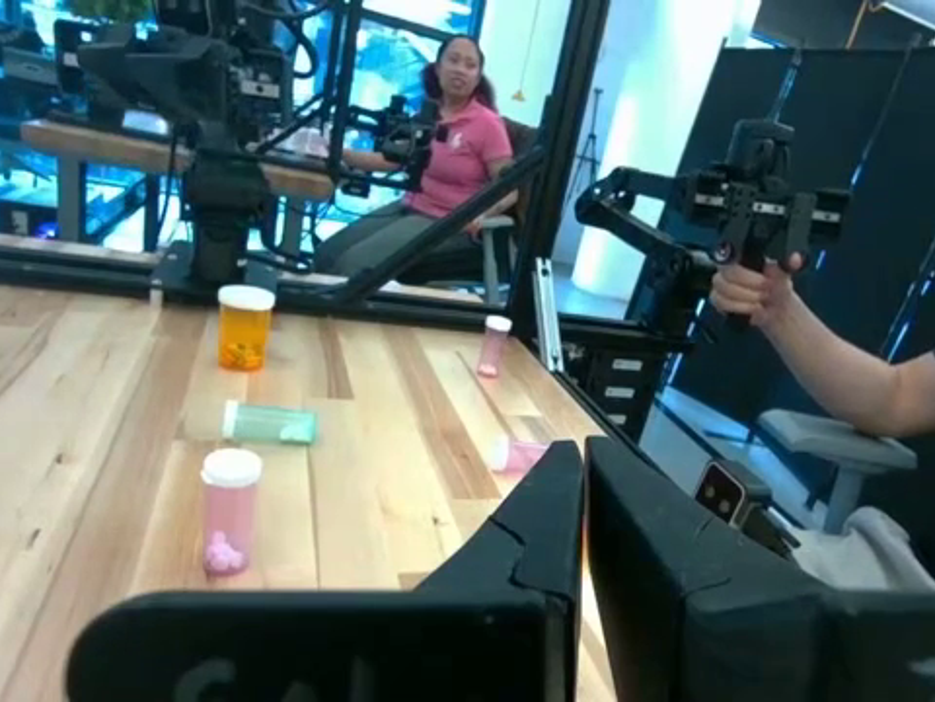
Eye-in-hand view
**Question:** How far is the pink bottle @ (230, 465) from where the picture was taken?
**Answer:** Close to 12.4in.

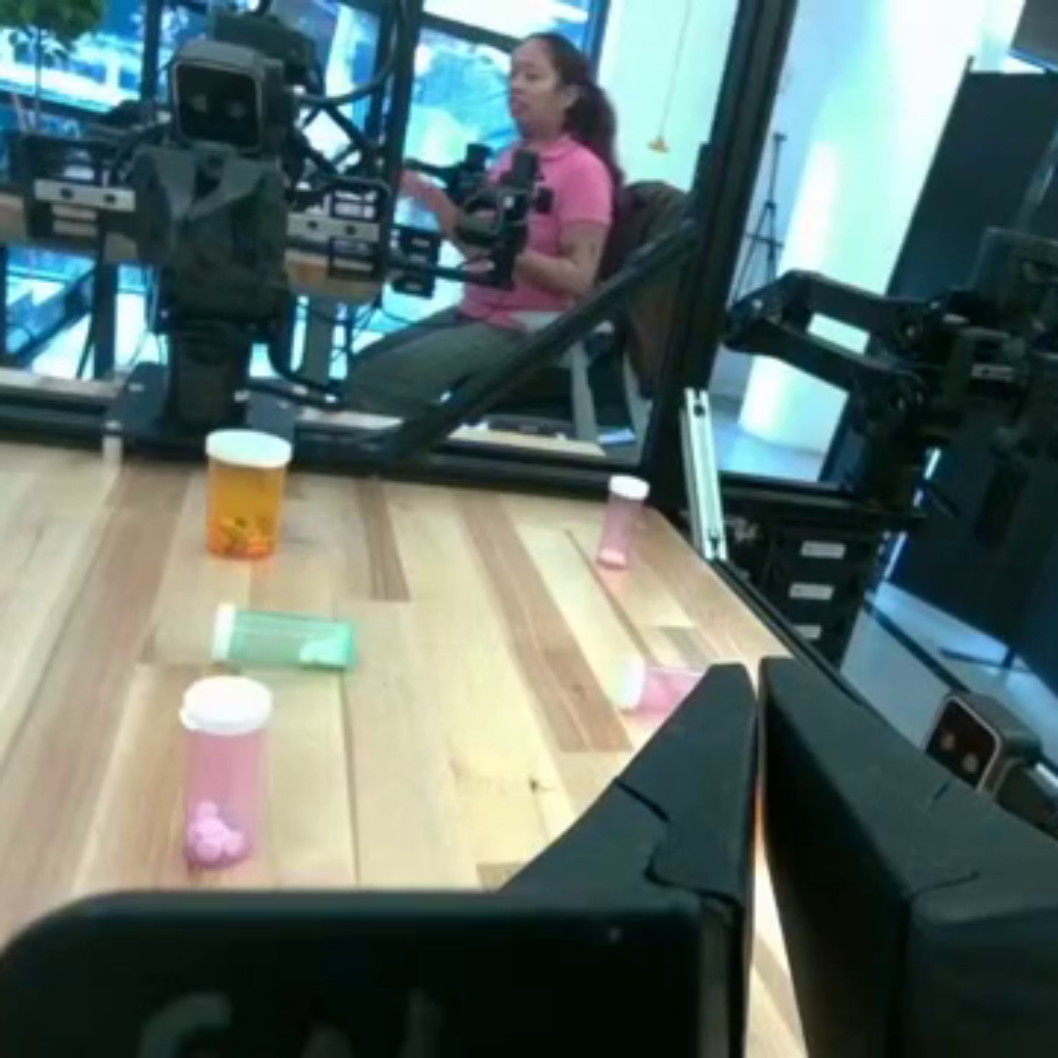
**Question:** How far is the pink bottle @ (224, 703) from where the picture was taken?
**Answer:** Close to 12.4in.

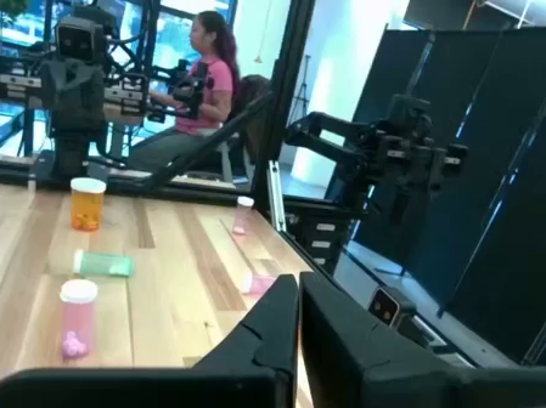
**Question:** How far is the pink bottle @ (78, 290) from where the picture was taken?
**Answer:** Close to 12.4in.

